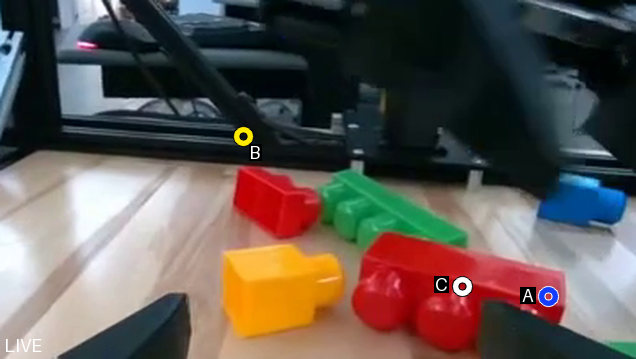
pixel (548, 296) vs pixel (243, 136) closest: pixel (548, 296)
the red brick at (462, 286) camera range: 244 mm
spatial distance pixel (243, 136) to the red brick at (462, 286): 299 mm
